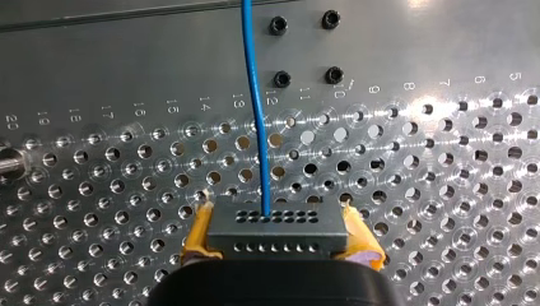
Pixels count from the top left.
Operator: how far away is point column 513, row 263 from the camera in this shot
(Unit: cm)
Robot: The depth at point column 513, row 263 is 24 cm.
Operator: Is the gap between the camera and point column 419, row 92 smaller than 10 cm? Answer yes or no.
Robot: No.
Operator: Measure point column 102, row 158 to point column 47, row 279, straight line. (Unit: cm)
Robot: Point column 47, row 279 lies at a distance from point column 102, row 158 of about 9 cm.
